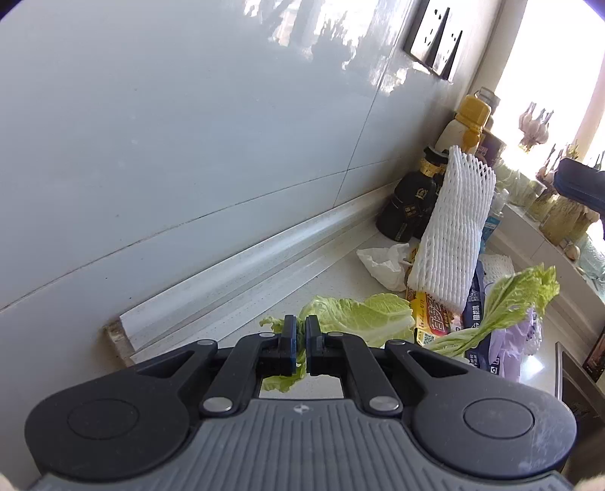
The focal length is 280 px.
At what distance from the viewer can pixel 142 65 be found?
8.6 cm

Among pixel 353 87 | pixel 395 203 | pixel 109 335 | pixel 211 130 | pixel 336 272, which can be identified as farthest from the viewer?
pixel 395 203

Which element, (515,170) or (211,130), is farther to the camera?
(515,170)

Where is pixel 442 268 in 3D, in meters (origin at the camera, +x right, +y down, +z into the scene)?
(0.166, 0.018, 0.301)

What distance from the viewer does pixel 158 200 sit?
0.143 m

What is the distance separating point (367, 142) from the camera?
0.943ft

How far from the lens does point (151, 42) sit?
8.0 centimetres

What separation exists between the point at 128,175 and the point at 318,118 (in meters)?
0.146

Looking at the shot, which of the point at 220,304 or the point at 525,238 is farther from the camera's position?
the point at 525,238

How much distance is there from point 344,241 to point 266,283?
0.447ft

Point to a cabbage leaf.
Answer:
(359, 315)

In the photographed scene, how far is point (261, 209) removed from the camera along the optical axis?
0.224m

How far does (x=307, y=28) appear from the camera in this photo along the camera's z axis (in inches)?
5.17

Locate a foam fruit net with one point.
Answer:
(454, 234)

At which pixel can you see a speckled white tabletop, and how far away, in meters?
(334, 281), 0.324 meters

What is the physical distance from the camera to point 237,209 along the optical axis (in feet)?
0.664

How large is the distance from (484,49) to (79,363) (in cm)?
81.7

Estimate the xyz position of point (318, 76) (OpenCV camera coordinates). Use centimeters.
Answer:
(1.2, -12.5, 16.9)

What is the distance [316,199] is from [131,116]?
20.7 centimetres

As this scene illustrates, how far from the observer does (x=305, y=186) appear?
0.253m
